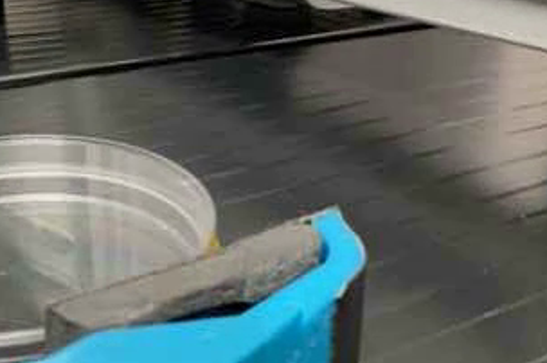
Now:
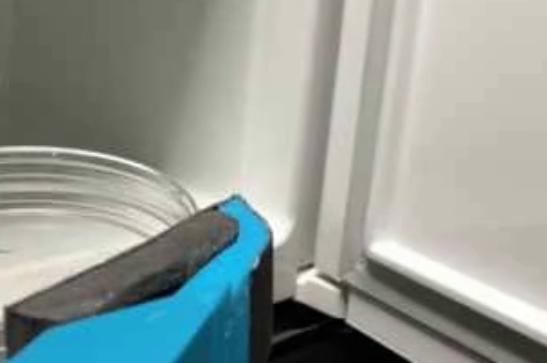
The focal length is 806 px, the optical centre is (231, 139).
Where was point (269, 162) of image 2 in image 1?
out of view
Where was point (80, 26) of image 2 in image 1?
out of view
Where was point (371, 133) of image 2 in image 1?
out of view
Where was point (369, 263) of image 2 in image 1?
out of view
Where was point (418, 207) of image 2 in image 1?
out of view
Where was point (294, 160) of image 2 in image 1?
out of view
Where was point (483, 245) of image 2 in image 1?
out of view
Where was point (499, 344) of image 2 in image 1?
out of view
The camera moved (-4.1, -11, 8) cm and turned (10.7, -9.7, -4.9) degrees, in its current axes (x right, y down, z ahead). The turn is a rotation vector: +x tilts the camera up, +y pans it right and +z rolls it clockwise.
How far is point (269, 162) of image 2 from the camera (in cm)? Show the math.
Match in image 1: out of view, so can't triangulate
Depth ≈ 38.5 cm
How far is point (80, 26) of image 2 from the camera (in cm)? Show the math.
Match in image 1: out of view, so can't triangulate
Depth ≈ 49.7 cm
